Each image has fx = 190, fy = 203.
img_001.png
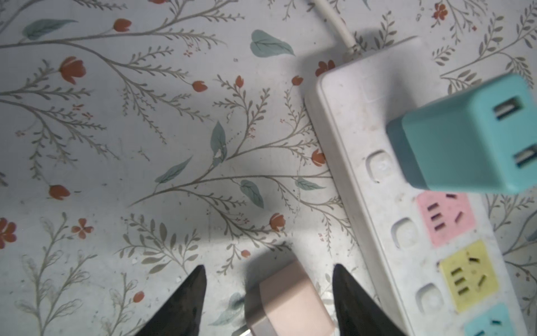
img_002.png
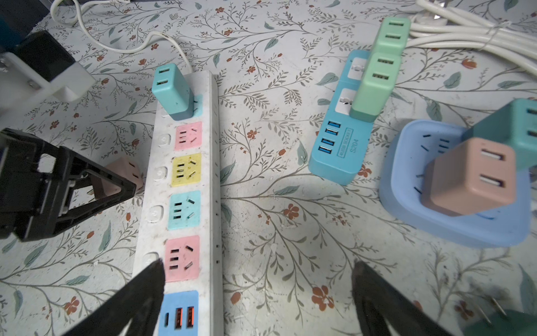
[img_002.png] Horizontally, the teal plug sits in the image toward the right.
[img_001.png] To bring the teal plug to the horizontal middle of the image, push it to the left.
